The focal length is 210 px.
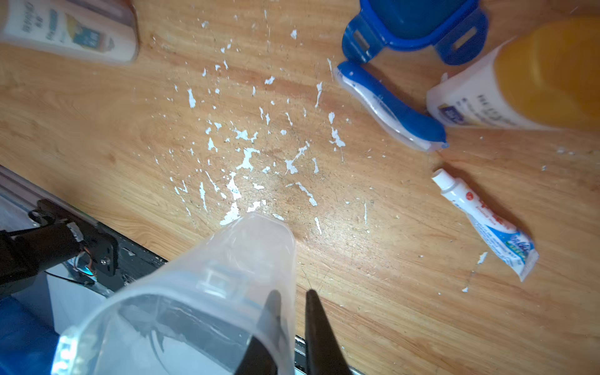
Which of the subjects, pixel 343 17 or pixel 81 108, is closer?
pixel 343 17

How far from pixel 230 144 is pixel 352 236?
166 millimetres

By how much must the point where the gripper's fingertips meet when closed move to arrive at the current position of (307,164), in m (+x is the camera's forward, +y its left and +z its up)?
(0.125, -0.013, 0.068)

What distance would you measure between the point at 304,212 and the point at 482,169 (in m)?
0.16

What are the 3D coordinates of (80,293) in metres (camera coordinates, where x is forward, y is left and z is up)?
(0.422, 0.429, -0.208)

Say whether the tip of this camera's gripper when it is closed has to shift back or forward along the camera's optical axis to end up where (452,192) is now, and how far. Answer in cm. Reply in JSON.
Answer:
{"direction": "forward", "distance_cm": 7.3}

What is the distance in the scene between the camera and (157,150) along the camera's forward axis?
0.924 ft

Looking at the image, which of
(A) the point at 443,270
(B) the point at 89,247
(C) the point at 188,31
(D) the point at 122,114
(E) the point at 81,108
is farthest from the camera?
(B) the point at 89,247

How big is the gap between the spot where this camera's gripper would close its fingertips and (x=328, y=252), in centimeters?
14.4

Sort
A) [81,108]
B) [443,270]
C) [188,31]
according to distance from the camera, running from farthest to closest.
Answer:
1. [81,108]
2. [188,31]
3. [443,270]

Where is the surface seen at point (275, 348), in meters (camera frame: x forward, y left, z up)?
(0.071, 0.006, -0.053)

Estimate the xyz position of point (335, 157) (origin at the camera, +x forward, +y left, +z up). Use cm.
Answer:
(20.9, -4.1, 2.3)

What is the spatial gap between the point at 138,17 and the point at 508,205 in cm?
42.1

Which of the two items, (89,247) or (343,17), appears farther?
(89,247)

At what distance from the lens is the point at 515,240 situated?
0.17 metres

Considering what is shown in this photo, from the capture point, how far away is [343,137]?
7.99 inches

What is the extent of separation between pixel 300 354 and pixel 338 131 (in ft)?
0.88

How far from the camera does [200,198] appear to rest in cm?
27.5

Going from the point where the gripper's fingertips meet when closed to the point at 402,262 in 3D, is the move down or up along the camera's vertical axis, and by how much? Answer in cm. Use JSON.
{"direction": "down", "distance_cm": 2.4}

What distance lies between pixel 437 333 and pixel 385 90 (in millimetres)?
229

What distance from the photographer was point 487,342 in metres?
0.20

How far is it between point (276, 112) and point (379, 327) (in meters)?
0.24

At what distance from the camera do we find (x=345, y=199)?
0.21m

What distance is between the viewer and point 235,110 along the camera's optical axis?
0.23 metres

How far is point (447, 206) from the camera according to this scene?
18.7cm

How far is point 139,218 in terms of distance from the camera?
1.056 ft
